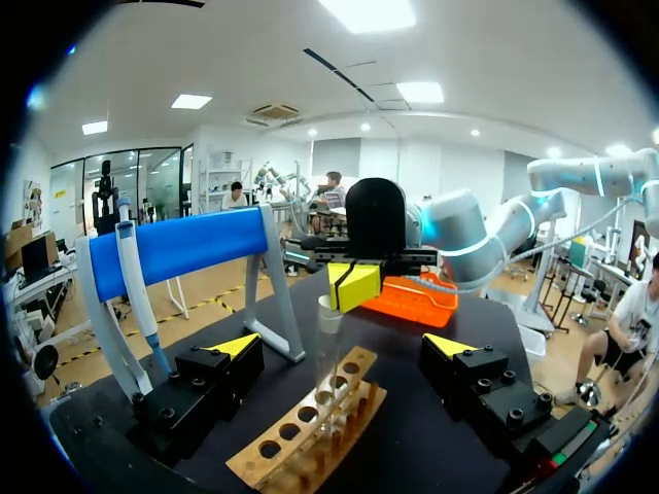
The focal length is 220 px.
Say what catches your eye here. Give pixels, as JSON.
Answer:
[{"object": "test tube", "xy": [331, 361]}]

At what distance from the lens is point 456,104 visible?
7.861 ft

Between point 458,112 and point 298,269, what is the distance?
11.844ft

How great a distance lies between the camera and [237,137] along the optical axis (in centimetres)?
412.2

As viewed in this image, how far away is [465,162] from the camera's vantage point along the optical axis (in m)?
4.134

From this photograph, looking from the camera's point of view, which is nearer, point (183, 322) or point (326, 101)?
point (183, 322)

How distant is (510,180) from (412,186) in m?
2.519

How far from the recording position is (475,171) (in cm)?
409.0

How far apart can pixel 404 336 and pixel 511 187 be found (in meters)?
5.393

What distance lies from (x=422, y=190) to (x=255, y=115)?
4.121 meters

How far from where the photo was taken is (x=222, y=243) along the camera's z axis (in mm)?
263

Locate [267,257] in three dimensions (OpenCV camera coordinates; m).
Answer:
(-0.113, 0.001, 0.331)

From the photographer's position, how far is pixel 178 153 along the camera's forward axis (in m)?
4.082

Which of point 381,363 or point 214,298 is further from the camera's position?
point 214,298

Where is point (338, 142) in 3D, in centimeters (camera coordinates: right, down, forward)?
(-3.1, -323.8, 557.6)

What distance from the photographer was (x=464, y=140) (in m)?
3.873

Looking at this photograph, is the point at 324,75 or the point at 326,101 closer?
the point at 324,75

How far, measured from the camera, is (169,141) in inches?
144.82
